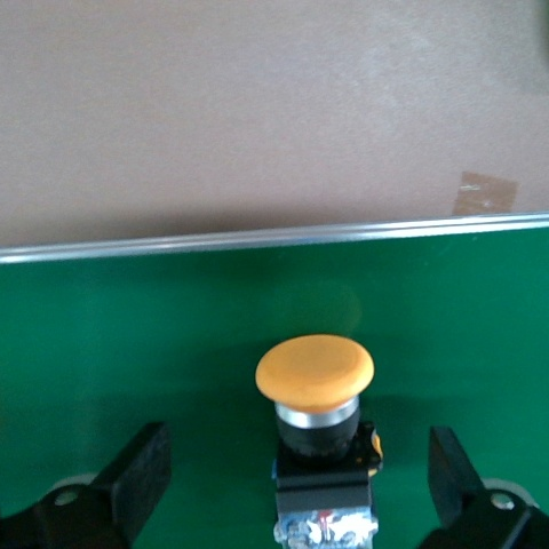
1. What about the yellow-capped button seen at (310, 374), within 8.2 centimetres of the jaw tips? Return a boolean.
true
